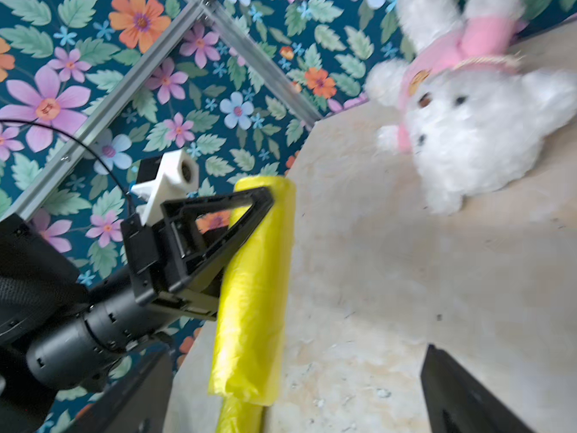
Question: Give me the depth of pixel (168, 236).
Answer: ~189 millimeters

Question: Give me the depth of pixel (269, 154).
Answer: ~765 millimeters

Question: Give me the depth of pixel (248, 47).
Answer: ~688 millimeters

